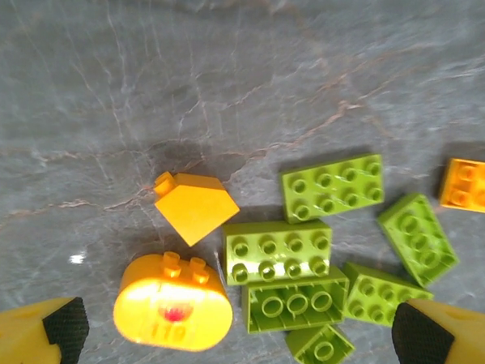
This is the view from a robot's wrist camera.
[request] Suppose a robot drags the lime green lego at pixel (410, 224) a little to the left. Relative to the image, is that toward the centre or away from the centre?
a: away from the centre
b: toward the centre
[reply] b
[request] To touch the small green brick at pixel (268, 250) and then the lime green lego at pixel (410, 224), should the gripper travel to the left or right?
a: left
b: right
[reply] b
